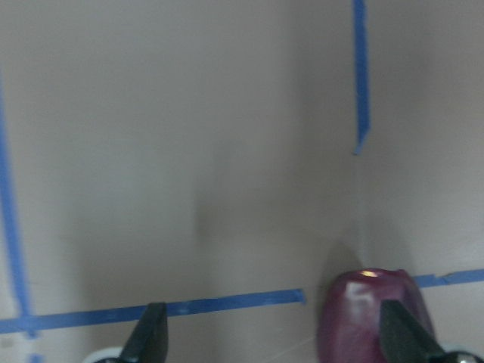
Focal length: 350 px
Lining my fingers up with the blue tape grid @ (360,19) takes a sideways move of 6.9 centimetres right.
In the pointing direction, the distance still to close between the jaws and the blue tape grid @ (360,19) is 10.6 centimetres.
In the tool frame, the up-or-down offset from the tool line to the blue tape grid @ (360,19) is 16.2 centimetres up.
